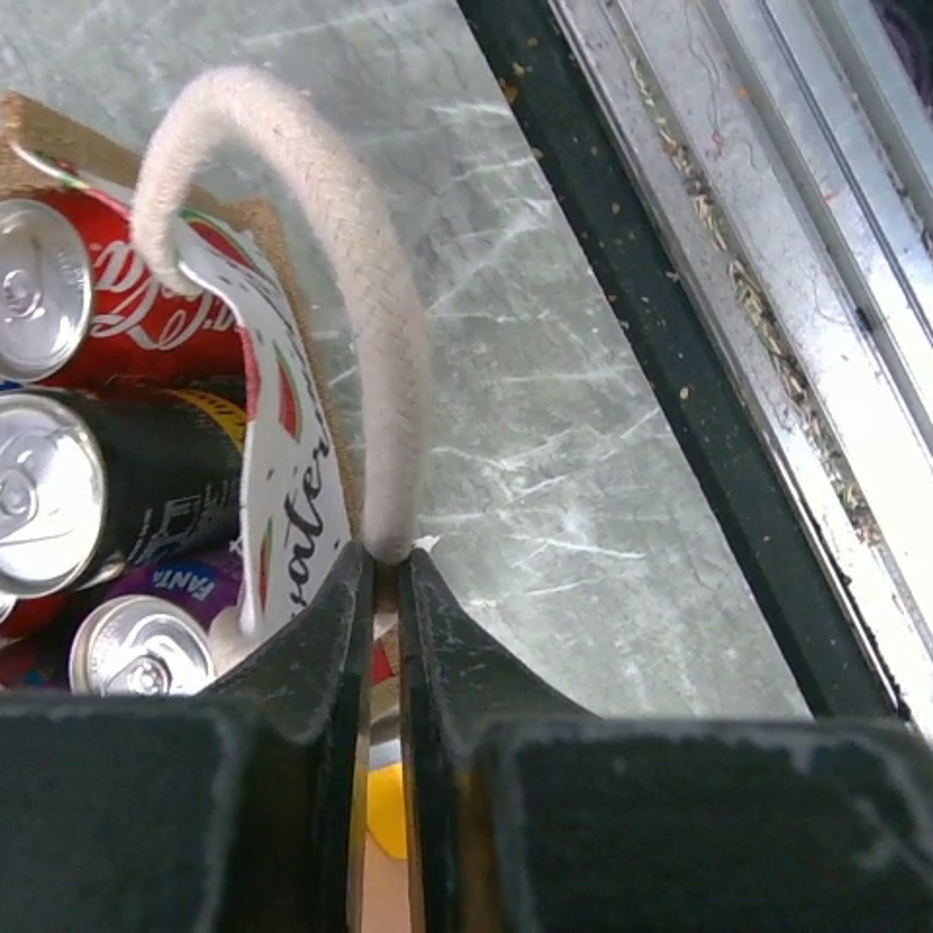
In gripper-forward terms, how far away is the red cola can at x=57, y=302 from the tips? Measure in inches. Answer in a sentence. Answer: The gripper's remaining advance to be level with the red cola can at x=57, y=302 is 3.8 inches.
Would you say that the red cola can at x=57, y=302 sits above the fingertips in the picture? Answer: Yes.
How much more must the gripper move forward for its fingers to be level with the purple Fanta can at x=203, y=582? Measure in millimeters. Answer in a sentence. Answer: Moving straight along its axis, the tool tip reaches the level of the purple Fanta can at x=203, y=582 after 41 millimeters.
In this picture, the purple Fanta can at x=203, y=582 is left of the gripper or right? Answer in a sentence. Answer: Measured against the claw, the purple Fanta can at x=203, y=582 lies left.
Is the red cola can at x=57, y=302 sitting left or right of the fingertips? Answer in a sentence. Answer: Compared with the jaws, the red cola can at x=57, y=302 is off to the left.
